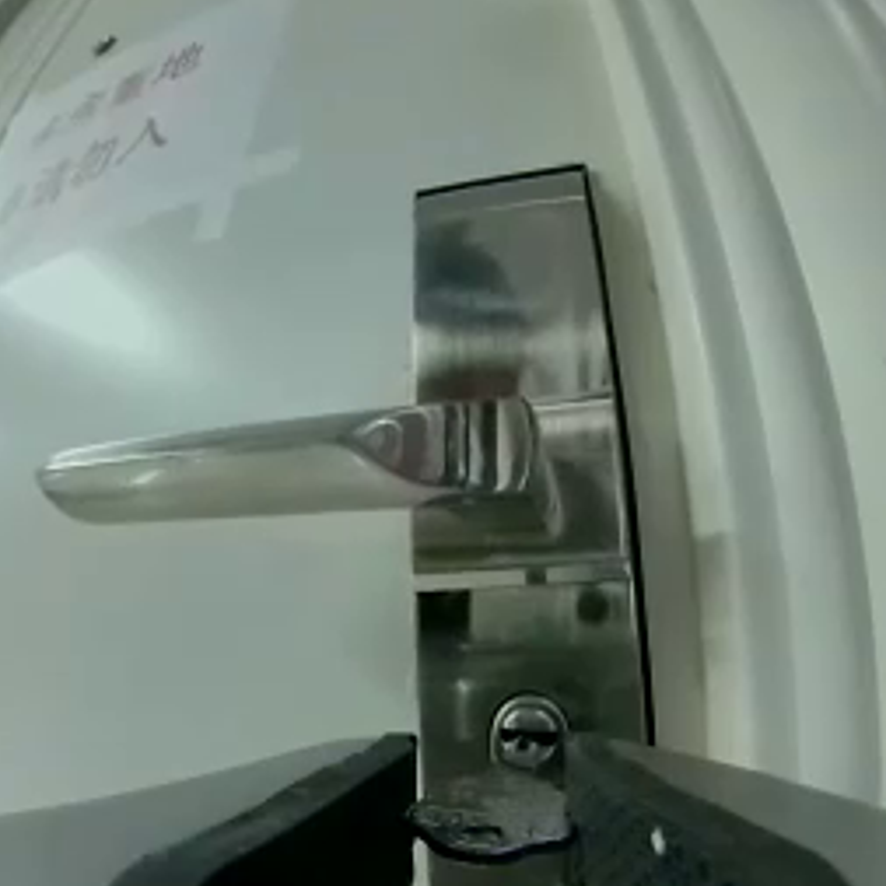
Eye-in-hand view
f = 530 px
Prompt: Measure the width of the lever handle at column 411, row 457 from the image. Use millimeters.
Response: 20 mm

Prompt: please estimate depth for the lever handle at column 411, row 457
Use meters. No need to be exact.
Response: 0.10 m

